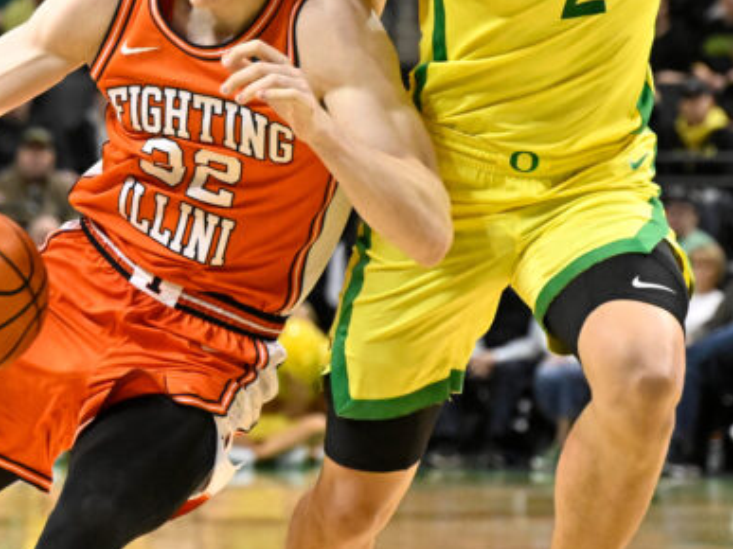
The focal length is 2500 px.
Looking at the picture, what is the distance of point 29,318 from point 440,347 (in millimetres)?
928

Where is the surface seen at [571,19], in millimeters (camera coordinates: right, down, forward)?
(420, -524, 5162)

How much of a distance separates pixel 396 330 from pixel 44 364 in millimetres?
791

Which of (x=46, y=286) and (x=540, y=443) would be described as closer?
(x=46, y=286)

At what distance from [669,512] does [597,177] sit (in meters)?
7.21

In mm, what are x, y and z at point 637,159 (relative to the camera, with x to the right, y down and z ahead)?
(569, -242, 5301)

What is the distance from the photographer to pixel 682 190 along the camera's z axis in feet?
51.0

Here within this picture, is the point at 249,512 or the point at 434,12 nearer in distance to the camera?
the point at 434,12

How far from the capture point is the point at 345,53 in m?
4.79

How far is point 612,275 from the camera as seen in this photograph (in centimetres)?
499

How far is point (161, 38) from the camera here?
4.85m

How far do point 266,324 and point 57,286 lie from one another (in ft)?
1.36

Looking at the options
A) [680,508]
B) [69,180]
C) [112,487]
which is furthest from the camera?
[69,180]

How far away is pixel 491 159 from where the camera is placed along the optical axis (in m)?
5.18

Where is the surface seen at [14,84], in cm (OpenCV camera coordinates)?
(-70, -38, 497)

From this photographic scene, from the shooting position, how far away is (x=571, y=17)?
5.16 meters

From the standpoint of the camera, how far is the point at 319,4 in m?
4.84

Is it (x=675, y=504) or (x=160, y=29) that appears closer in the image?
(x=160, y=29)

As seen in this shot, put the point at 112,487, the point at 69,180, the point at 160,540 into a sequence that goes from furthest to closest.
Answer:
the point at 69,180
the point at 160,540
the point at 112,487

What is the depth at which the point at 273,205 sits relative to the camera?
489 cm

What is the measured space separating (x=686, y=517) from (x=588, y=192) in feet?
22.8

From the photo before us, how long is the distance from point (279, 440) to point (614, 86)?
9.38 metres

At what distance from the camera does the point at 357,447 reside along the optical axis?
517 cm
